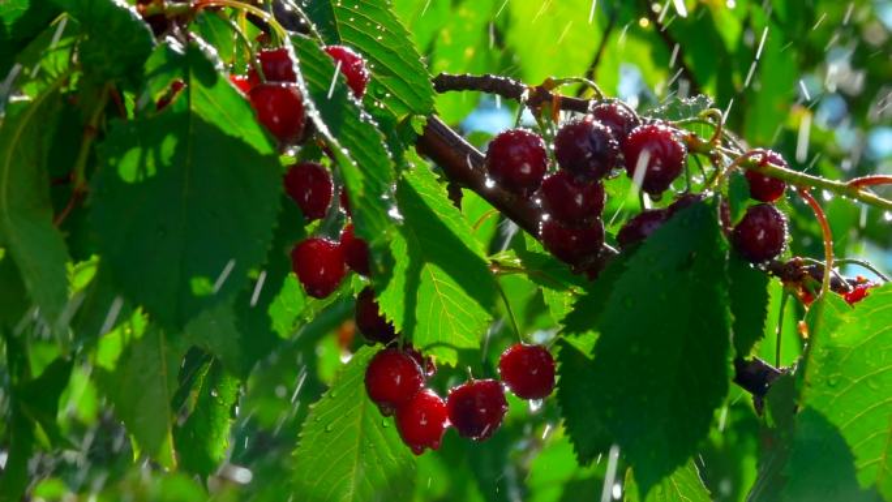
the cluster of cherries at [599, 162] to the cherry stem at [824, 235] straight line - 0.080 m
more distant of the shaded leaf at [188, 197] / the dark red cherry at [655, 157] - the dark red cherry
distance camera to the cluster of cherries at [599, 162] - 0.739 m
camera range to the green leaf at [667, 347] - 0.680 m
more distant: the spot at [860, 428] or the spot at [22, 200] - the spot at [860, 428]
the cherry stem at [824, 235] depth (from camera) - 0.732 m
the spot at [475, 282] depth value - 0.790 m
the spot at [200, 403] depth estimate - 0.844 m
